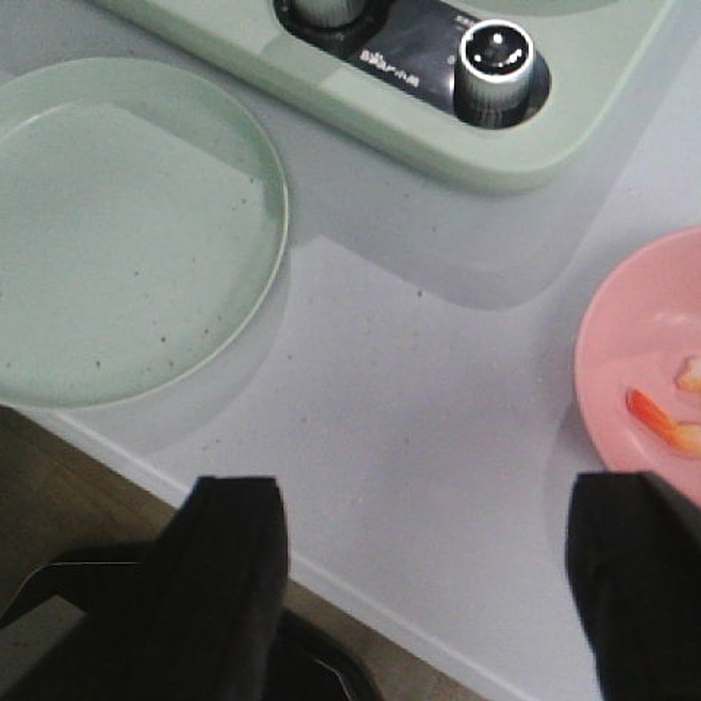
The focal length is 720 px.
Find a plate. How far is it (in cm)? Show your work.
Position in the image: (117, 197)
Endpoints: (117, 59), (117, 400)
Size in pixels = 400 − 59 = 341 px
Real size ≈ 17.5 cm
Distance = focal length × real size / size in pixels = 720 × 17.5 / 341 = 37.0 cm
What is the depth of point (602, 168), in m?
0.374
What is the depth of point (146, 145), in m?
0.372
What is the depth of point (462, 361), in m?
0.342
